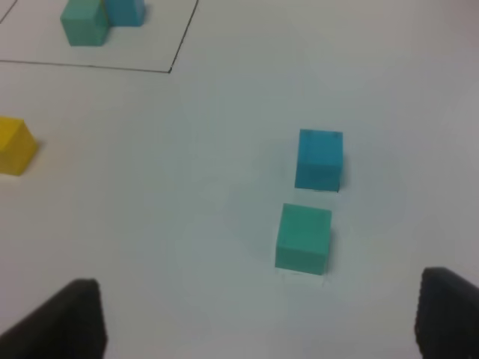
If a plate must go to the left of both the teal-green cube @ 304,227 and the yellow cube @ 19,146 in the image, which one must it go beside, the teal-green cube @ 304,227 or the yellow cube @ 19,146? The yellow cube.
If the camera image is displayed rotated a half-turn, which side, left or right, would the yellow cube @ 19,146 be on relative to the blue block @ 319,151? Right.
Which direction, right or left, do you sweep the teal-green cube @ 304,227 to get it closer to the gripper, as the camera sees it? Left.
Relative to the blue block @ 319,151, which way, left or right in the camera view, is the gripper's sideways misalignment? Left.
